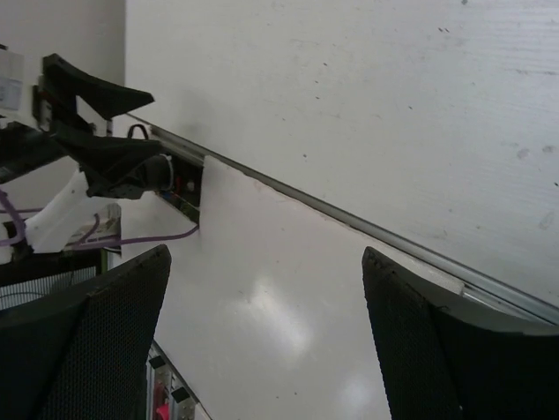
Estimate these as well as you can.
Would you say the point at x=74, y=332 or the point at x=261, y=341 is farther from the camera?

The point at x=261, y=341

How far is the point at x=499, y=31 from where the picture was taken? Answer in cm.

25.3 centimetres

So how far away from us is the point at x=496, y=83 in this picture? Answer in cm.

25.8 centimetres

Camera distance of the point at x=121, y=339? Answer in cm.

10.3 centimetres

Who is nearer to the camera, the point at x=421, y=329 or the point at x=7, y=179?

The point at x=421, y=329

